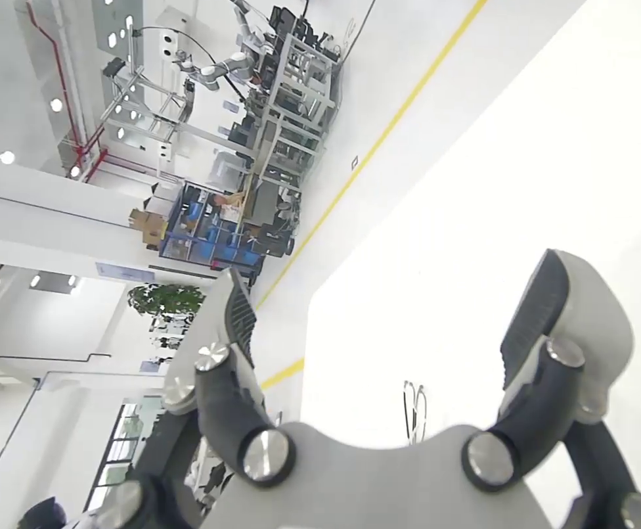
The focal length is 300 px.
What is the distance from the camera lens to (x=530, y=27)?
3.731 ft

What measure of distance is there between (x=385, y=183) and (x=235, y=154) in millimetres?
3340

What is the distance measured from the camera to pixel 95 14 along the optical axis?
5.016 metres

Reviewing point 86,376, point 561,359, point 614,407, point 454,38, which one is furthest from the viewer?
point 86,376

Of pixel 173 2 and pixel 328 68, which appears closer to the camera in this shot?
pixel 328 68

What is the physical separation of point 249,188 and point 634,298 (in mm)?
4499

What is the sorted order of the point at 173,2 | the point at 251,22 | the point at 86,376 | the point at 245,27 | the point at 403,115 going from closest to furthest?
the point at 403,115 < the point at 245,27 < the point at 251,22 < the point at 173,2 < the point at 86,376

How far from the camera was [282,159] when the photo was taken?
4513 millimetres

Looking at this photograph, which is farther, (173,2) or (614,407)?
(173,2)

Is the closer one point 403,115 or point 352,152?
point 403,115

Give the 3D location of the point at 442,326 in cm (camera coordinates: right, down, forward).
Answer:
(17.3, 8.7, 39.0)

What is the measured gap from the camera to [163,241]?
16.496 feet

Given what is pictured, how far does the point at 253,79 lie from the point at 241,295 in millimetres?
4557

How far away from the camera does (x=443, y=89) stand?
168.7cm

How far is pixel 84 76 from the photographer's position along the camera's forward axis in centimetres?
536.1

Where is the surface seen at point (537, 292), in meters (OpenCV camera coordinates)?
(0.068, 0.009, 0.081)

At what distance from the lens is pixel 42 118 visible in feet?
17.248

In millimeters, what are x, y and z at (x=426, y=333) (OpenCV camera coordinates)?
(160, 103, 420)

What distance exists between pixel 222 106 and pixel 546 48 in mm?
5067

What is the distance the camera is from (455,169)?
17.32 inches

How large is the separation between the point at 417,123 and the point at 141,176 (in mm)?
5777

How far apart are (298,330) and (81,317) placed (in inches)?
188.34

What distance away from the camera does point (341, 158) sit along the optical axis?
3.207m
